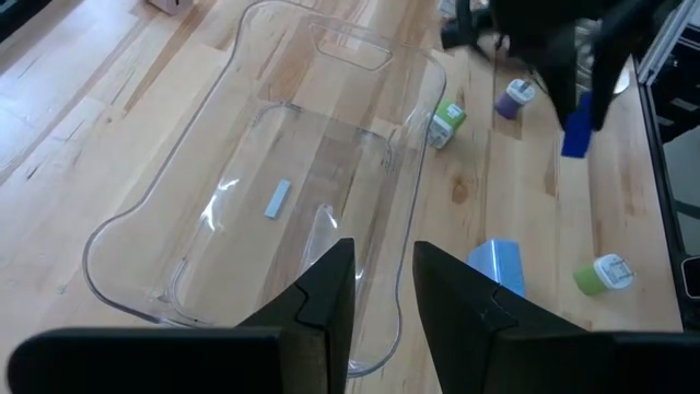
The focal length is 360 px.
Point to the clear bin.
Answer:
(198, 208)

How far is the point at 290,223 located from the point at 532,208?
0.257 metres

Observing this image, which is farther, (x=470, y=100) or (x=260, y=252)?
(x=470, y=100)

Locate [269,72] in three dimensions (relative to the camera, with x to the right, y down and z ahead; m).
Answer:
(-0.092, -0.141, 0.391)

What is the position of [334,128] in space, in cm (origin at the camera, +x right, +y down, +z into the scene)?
(-1.9, -7.6, 37.5)

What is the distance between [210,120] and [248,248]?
5.45 inches

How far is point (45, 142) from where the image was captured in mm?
304

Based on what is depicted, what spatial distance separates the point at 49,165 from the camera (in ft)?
0.969

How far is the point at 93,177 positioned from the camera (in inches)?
11.77

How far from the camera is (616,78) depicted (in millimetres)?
229

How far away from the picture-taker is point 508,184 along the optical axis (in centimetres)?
38.8

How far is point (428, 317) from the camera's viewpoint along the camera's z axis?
90 mm

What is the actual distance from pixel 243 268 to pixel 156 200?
9.6cm

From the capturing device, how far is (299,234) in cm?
31.5

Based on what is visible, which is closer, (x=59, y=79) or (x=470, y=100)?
(x=59, y=79)

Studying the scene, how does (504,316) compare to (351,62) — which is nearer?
(504,316)

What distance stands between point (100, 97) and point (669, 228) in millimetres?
628

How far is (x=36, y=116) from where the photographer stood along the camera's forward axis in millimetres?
312
